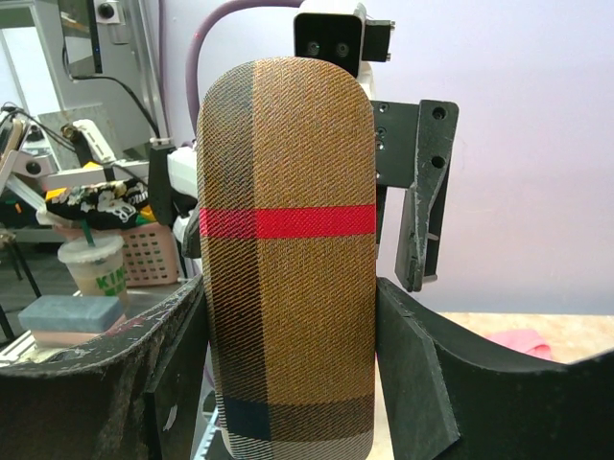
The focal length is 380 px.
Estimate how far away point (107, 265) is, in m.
0.743
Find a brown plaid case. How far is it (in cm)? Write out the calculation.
Location: (286, 138)
Edges: (203, 260), (374, 258)
Span in pixels = √((374 - 203)² + (260 - 258)²) = 171 px
Actual span ≈ 5.6 cm
Depth = focal length · actual span / span in pixels = 380 · 5.6 / 171 = 12.4 cm
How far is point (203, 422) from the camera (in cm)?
55.1
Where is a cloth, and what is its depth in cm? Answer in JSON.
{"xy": [525, 340], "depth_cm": 62.8}
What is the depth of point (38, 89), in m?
2.644
